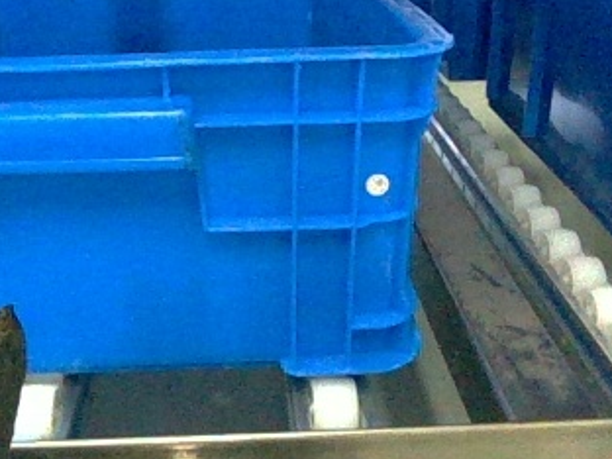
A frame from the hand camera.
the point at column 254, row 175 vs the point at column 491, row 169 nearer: The point at column 254, row 175
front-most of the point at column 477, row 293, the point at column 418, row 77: The point at column 418, row 77
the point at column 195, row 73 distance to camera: 30.5 centimetres
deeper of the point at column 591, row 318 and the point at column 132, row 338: The point at column 591, row 318
